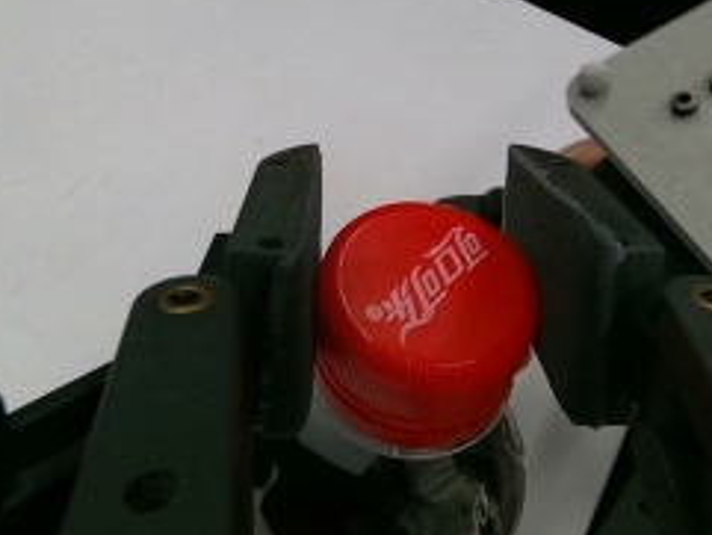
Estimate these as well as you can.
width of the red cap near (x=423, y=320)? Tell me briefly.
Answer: I'd put it at 2.9 centimetres.
